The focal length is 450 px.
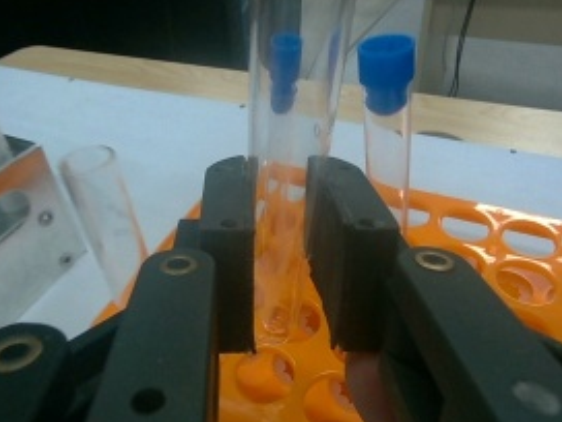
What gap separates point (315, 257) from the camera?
95mm

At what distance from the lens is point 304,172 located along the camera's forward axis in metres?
0.081

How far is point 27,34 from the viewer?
1.010 meters

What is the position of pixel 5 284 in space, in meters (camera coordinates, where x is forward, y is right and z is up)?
(0.206, -0.132, -0.035)

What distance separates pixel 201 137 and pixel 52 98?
17.9 cm

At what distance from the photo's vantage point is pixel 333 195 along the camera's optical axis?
0.285 ft

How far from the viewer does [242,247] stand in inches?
3.04

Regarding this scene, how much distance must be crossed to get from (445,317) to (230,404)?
3.52 inches

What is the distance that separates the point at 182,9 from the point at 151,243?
4.193 feet

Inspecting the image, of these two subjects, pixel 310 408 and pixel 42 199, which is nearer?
pixel 310 408

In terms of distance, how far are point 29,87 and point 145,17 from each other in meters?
0.959

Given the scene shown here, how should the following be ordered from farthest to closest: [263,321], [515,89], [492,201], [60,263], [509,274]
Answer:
[515,89] > [492,201] > [60,263] > [509,274] > [263,321]

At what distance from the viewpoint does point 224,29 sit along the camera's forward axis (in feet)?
4.810

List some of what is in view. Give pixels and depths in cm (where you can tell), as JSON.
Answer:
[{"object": "orange plastic rack", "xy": [532, 253], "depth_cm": 18.1}, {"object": "uncapped clear glass tube", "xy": [296, 77]}]

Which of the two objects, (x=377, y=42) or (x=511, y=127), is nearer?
(x=377, y=42)

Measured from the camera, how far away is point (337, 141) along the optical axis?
0.325 m

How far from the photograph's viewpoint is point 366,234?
78 millimetres

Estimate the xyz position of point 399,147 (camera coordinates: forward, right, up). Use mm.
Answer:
(145, 37, 20)
